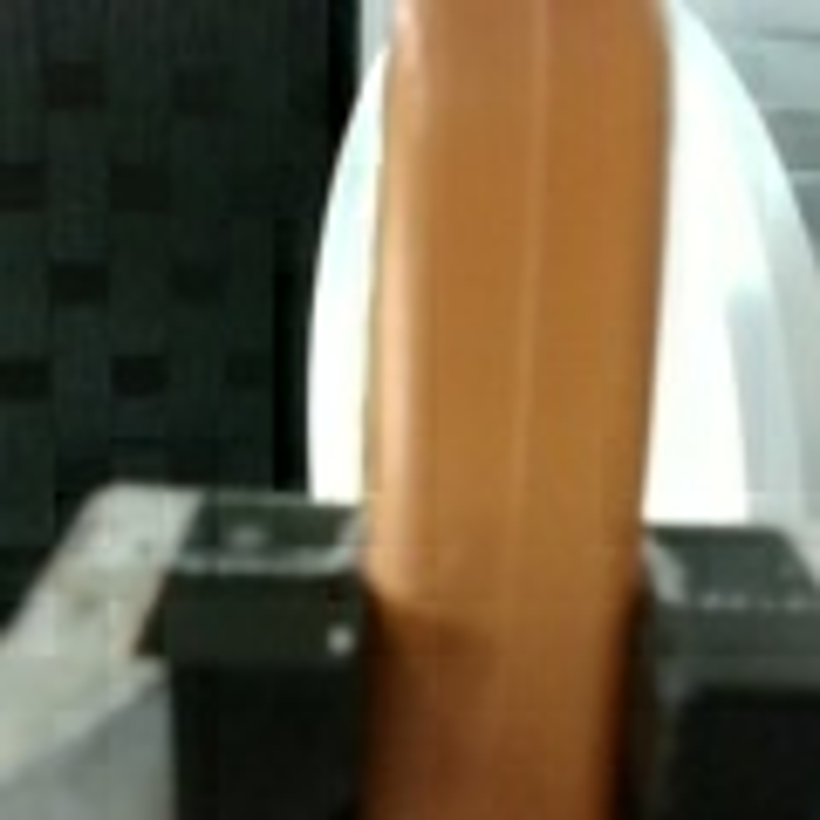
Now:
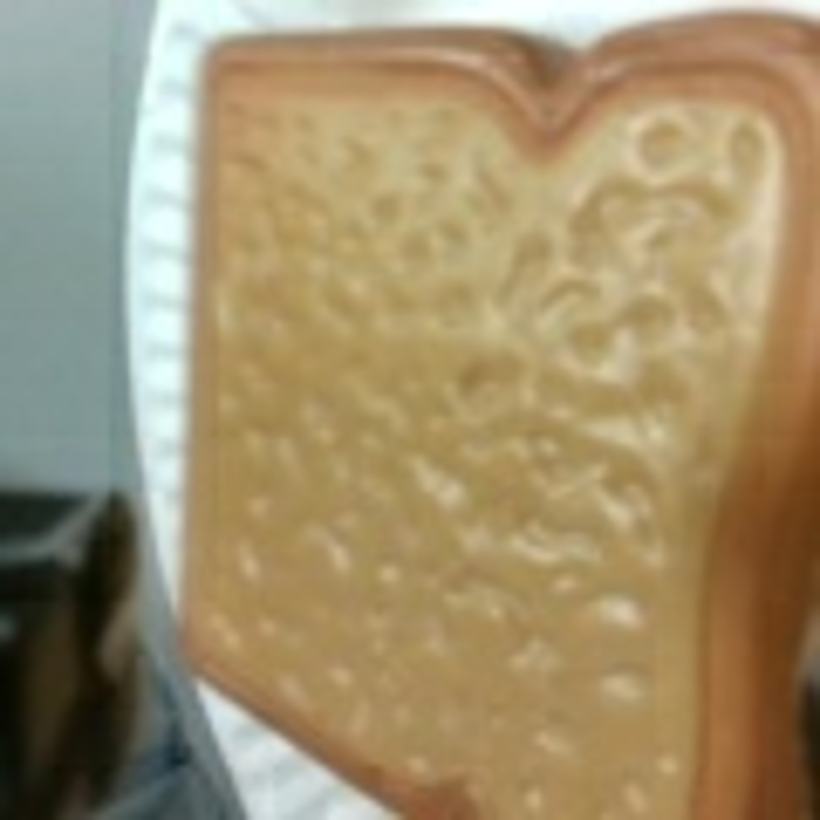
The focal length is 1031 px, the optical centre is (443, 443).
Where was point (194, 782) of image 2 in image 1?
out of view
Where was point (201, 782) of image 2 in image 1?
out of view
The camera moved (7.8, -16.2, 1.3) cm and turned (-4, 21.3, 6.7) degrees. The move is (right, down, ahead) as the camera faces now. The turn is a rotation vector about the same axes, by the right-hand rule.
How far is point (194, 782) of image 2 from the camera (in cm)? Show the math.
Match in image 1: out of view, so can't triangulate
Depth by eye ~ 23.8 cm
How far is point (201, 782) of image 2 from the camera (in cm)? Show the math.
Match in image 1: out of view, so can't triangulate
Depth by eye ~ 23.8 cm
